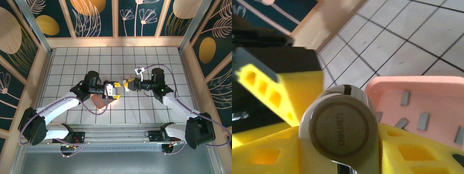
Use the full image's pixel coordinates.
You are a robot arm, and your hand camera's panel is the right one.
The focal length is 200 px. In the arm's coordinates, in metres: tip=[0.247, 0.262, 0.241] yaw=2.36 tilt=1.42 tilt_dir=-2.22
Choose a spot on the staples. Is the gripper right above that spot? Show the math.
Staples: at (422, 121)
Spot straight below the gripper: (338, 135)
Gap right in the picture ≈ -0.014 m (measured parallel to the ground, though from here the point appears right of the landing spot)
Gap up in the picture ≈ 0.132 m
Picture right, in the arm's axes = (cos(yaw), sin(yaw)) = (cos(2.36), sin(2.36)) = (-0.710, 0.704)
Picture up, in the arm's axes = (-sin(yaw), cos(yaw)) = (-0.704, -0.710)
Move = gap right × picture right + gap up × picture up = -0.014 × (-0.710, 0.704) + 0.132 × (-0.704, -0.710) = (-0.083, -0.104) m
Goal = tip + move = (0.247, 0.262) + (-0.083, -0.104) = (0.164, 0.158) m
Distance to move = √((-0.083)² + (-0.104)²) = 0.133 m
Lined up (within 0.02 m)? 0.133 ≥ 0.02, so no
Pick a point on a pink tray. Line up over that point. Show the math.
Pink tray: at (443, 91)
Spot straight below the gripper: (338, 135)
Gap right in the picture ≈ 0.035 m
Gap up in the picture ≈ 0.160 m
Picture right, in the arm's axes = (cos(yaw), sin(yaw)) = (cos(2.36), sin(2.36)) = (-0.710, 0.704)
Picture up, in the arm's axes = (-sin(yaw), cos(yaw)) = (-0.704, -0.710)
Move = gap right × picture right + gap up × picture up = 0.035 × (-0.710, 0.704) + 0.160 × (-0.704, -0.710) = (-0.137, -0.089) m
Goal = tip + move = (0.247, 0.262) + (-0.137, -0.089) = (0.110, 0.173) m
Distance to move = √((-0.137)² + (-0.089)²) = 0.163 m
Lined up already (within 0.02 m)? 0.163 ≥ 0.02, so no
